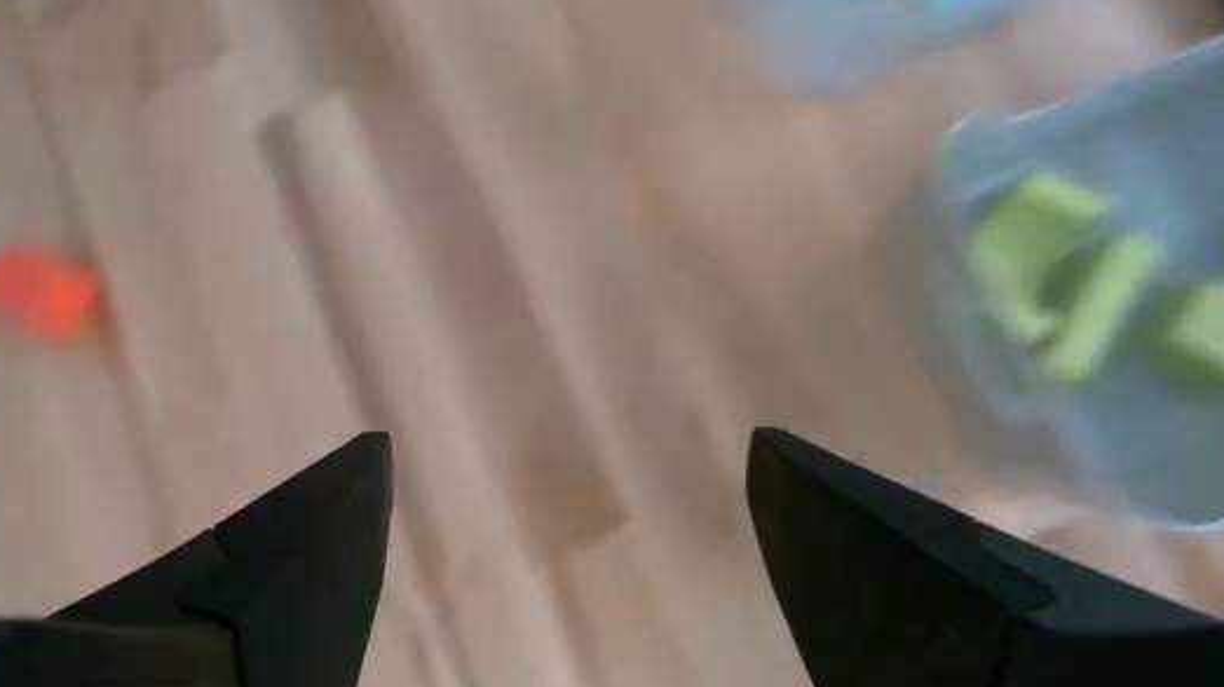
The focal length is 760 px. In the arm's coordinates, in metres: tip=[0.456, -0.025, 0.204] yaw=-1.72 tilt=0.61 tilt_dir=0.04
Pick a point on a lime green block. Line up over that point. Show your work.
Lime green block: at (1131, 256)
Going straight down, the gripper lands at: (598, 496)
Gap right in the picture ≈ 0.199 m
Gap up in the picture ≈ 0.085 m
Picture right, in the arm's axes = (cos(yaw), sin(yaw)) = (cos(-1.72), sin(-1.72)) = (-0.149, -0.989)
Picture up, in the arm's axes = (-sin(yaw), cos(yaw)) = (0.989, -0.149)
Move = gap right × picture right + gap up × picture up = 0.199 × (-0.149, -0.989) + 0.085 × (0.989, -0.149) = (0.054, -0.209) m
New position = tip + move = (0.456, -0.025) + (0.054, -0.209) = (0.510, -0.234) m
Distance to move = √(0.054² + (-0.209)²) = 0.216 m
Lined up before moving (within 0.02 m)? 0.216 ≥ 0.02, so no
